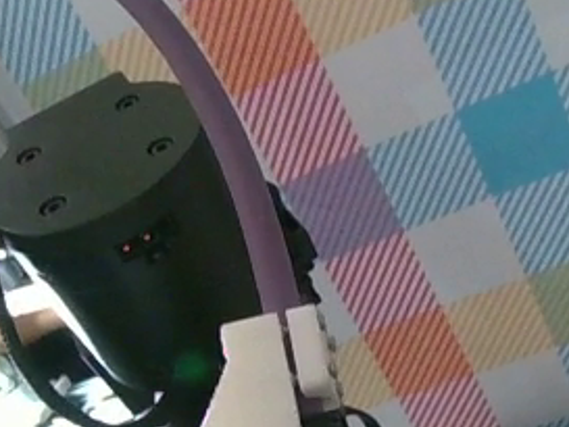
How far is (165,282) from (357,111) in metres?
0.541

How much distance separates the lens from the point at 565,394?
2.620 feet

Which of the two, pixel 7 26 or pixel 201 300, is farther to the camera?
pixel 7 26

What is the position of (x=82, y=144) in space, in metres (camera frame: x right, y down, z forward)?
(-0.048, -0.016, 0.211)

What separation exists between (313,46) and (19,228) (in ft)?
1.772

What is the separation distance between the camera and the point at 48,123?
22.5 cm

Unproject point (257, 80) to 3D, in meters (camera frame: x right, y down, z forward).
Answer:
(-0.021, -0.113, 0.727)

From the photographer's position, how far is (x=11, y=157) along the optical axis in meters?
0.218

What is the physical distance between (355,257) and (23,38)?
0.345 m

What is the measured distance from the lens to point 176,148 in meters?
0.196

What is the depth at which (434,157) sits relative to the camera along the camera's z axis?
2.368ft

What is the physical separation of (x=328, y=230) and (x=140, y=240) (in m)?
0.584

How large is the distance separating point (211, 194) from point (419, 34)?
52.0 cm

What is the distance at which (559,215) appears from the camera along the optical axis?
72.1cm

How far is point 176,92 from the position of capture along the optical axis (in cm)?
21.5

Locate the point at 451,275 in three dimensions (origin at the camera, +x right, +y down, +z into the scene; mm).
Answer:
(159, 59, 765)

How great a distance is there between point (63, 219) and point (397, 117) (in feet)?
1.814

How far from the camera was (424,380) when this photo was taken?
32.31 inches

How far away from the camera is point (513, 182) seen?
2.353 ft
